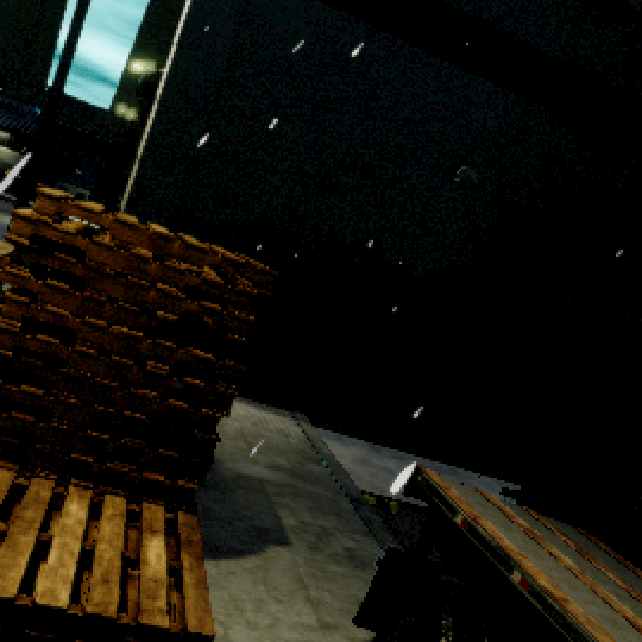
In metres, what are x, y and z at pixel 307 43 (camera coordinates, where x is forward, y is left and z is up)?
(14.46, 0.19, 5.08)

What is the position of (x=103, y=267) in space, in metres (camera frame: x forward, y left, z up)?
(6.13, 1.69, 0.40)

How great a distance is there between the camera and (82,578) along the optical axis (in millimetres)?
5224

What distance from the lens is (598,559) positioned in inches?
246

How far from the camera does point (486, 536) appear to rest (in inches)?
212

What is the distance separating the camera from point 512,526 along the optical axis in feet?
20.1

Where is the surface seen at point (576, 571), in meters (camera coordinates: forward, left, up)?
(5.44, -1.91, -1.88)

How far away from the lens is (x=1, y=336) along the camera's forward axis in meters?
6.06

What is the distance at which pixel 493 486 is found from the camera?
1530 cm

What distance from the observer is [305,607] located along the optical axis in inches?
260

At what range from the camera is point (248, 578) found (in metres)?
6.81

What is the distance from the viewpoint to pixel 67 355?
6.17m

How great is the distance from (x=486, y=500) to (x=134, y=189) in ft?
31.2
